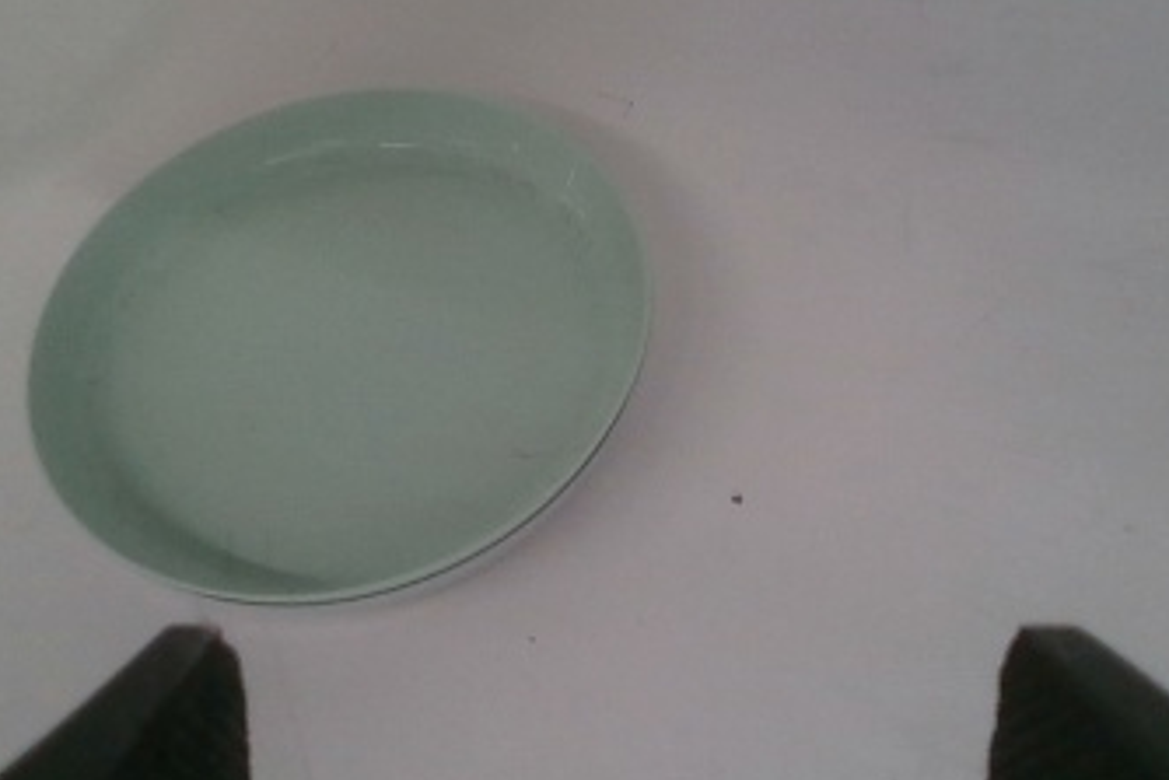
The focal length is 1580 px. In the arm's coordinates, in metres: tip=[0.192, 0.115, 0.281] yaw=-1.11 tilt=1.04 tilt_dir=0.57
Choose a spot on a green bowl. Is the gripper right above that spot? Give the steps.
Green bowl: pixel (348, 348)
Going straight down, the gripper lands: below the image
Error right in the image ≈ -0.115 m
Error up in the image ≈ 0.243 m
Image right, in the arm's axes = (cos(yaw), sin(yaw)) = (cos(-1.11), sin(-1.11)) = (0.445, -0.896)
Image up, in the arm's axes = (-sin(yaw), cos(yaw)) = (0.896, 0.445)
Move = error right × image right + error up × image up = -0.115 × (0.445, -0.896) + 0.243 × (0.896, 0.445) = (0.167, 0.211) m
New position = tip + move = (0.192, 0.115) + (0.167, 0.211) = (0.359, 0.326) m
Distance to move = √(0.167² + 0.211²) = 0.269 m
Lined up (within 0.02 m)? 0.269 ≥ 0.02, so no
